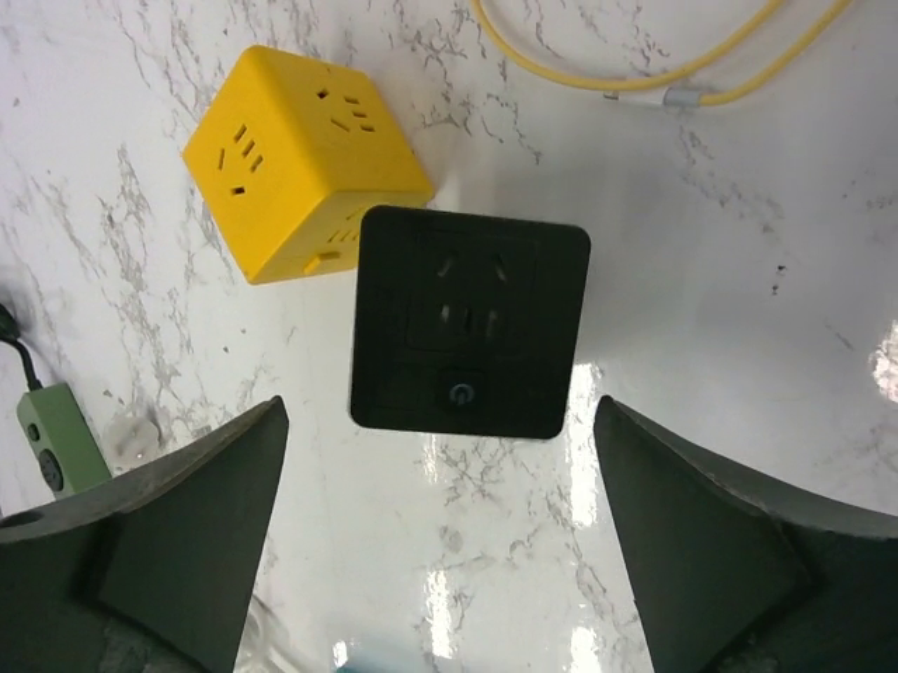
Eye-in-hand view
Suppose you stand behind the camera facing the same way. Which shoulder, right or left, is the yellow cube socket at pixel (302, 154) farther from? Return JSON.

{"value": "right"}

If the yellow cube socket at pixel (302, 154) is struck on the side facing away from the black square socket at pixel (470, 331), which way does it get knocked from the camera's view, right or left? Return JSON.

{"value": "right"}

